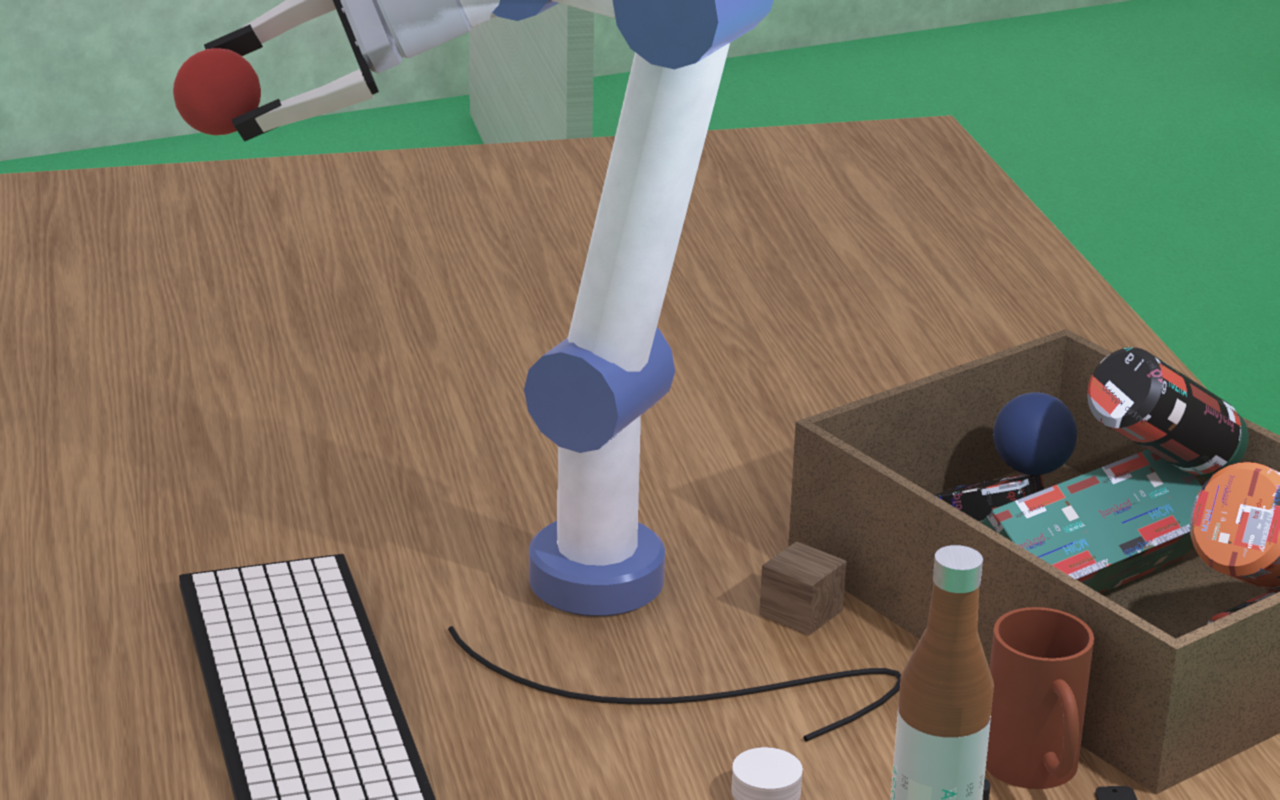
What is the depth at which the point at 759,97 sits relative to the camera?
4.780m

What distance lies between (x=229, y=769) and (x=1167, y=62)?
11.951 feet

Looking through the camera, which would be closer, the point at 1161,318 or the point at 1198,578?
the point at 1198,578

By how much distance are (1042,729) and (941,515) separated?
0.657 ft

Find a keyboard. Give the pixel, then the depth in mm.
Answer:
(300,684), 1836 mm

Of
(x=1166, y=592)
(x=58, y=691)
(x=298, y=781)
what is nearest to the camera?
(x=298, y=781)

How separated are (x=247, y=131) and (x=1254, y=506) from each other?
0.814m

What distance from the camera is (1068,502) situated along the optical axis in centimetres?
194.5

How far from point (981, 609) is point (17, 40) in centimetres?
289.9

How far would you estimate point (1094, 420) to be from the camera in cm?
214.1

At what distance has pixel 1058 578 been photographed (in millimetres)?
1788

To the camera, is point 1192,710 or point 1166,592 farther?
point 1166,592

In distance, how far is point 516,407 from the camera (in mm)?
2262

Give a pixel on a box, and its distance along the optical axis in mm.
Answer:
[1106, 521], 1948 mm

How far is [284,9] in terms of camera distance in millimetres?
1993

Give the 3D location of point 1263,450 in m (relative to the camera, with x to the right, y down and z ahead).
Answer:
(0.491, 0.040, 1.994)

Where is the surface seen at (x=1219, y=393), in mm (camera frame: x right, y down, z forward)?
(851, -10, 3720)

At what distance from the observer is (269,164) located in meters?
2.758

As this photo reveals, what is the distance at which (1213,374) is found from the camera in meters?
3.776
